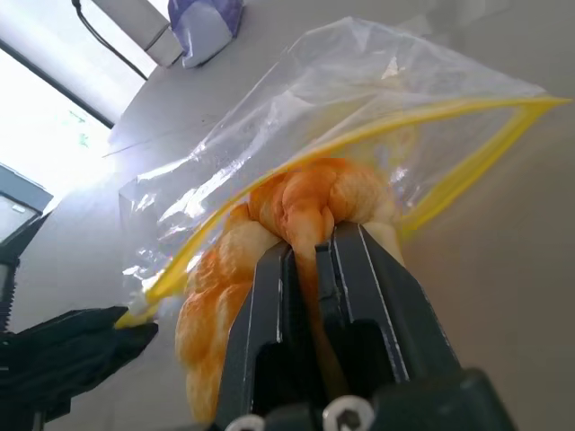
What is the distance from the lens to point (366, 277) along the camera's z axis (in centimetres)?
6.7

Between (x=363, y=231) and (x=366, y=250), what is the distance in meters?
0.01

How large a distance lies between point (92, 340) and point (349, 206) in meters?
0.12

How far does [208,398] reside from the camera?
8.2cm

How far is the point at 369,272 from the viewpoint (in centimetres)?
6.8

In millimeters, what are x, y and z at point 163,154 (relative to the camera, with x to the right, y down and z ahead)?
(-134, -68, 399)

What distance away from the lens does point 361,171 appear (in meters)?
0.10

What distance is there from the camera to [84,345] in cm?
14.5

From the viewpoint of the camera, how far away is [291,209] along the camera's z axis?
0.09m

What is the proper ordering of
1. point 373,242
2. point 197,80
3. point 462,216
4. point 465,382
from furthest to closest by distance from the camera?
1. point 197,80
2. point 462,216
3. point 373,242
4. point 465,382

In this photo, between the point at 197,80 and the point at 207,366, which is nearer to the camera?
the point at 207,366

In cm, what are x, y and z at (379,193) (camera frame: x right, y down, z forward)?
(2.8, -0.6, 10.3)

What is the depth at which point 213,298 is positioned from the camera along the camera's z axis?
0.09 m

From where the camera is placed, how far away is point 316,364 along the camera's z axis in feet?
0.23

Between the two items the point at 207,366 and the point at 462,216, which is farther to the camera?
the point at 462,216

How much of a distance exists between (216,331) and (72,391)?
0.11m

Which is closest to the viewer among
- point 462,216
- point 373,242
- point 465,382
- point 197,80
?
point 465,382

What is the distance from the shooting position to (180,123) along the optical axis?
0.42 meters

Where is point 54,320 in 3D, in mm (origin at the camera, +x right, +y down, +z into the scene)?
(-96, 44, 147)

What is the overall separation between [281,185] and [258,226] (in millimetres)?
14

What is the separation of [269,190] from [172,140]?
1.103ft

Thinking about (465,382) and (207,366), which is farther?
(207,366)

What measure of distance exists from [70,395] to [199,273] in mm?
100
